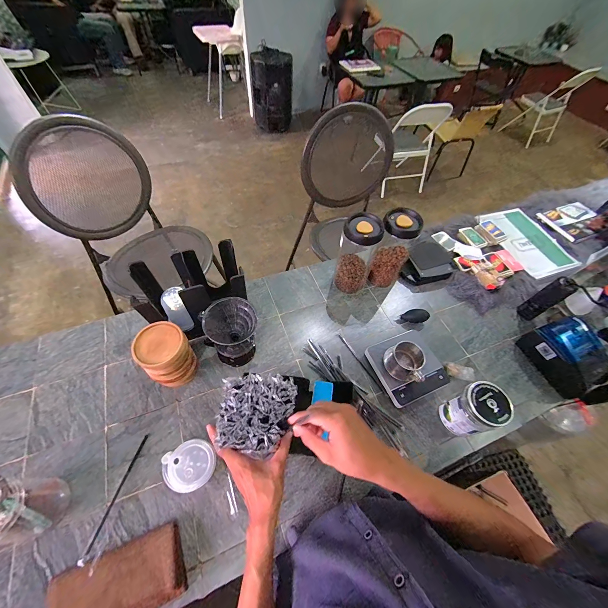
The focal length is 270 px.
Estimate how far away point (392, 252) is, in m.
0.733
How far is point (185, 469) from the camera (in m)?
0.535
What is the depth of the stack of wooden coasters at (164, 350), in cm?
60.0
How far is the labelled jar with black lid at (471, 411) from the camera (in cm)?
59.0
